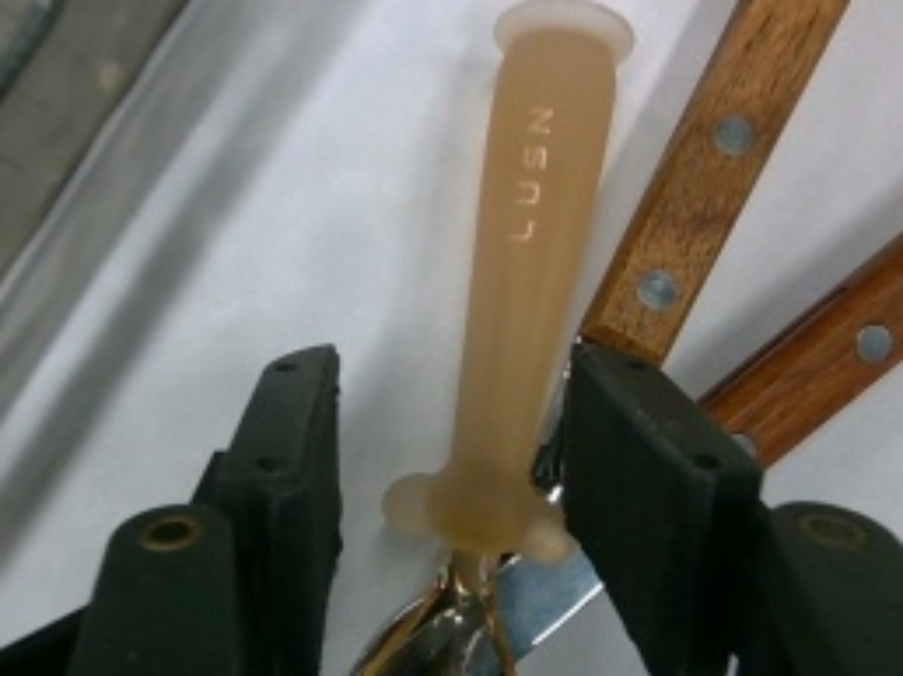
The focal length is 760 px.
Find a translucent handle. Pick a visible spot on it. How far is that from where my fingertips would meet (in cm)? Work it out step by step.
Where the fingertips would meet: at (456, 405), depth ≈ 11.4 cm
Translucent handle: at (470, 502), depth ≈ 10.6 cm
Forward = object depth − fingertip depth = 10.6 − 11.4 = -0.8 cm
Right of the fingertips ≈ 0.1 cm
Down from the fingertips ≈ 1.3 cm
Distance = √(forward² + right² + down²) = √((-0.8)² + 0.1² + 1.3²) = 1.5 cm
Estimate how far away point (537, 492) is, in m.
0.098
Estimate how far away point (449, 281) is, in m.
0.124
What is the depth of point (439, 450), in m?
0.122
